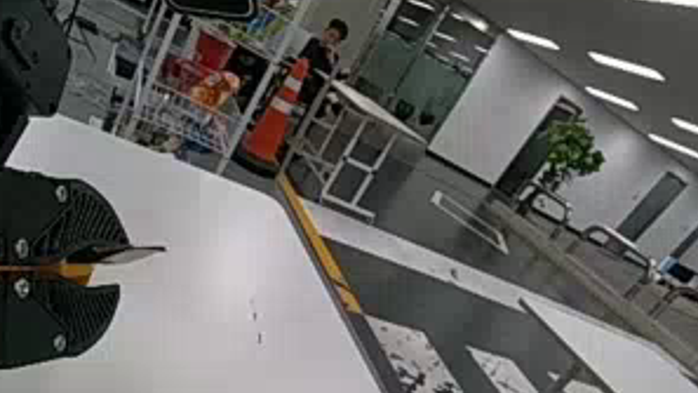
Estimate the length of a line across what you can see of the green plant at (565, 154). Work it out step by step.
True span ≈ 64.2 cm
Opposite edges: (552, 126), (575, 175)
Span in the image = √((575 − 552)² + (175 − 126)²) = 54 px
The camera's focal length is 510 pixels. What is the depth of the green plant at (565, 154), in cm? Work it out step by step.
Distance from the camera = focal length × true span ÷ span in the image = 510 × 64.2 ÷ 54 = 606.3 cm
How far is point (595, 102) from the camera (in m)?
5.688
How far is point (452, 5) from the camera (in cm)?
549.3
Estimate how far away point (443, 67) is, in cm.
572.3
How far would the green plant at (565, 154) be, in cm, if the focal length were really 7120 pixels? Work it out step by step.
Distance from the camera = focal length × true span ÷ span in the image = 7120 × 64.2 ÷ 54 = 8464.9 cm
